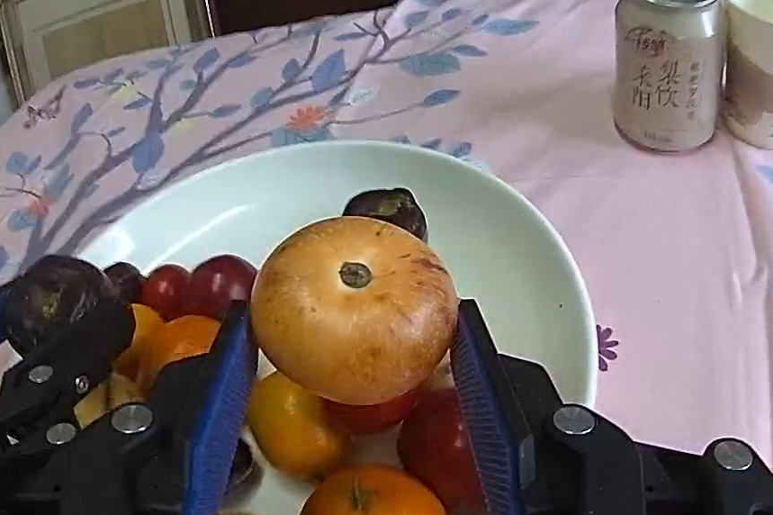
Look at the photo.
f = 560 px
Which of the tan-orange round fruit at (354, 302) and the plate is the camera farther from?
The plate, I'd say.

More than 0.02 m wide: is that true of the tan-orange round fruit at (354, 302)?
yep

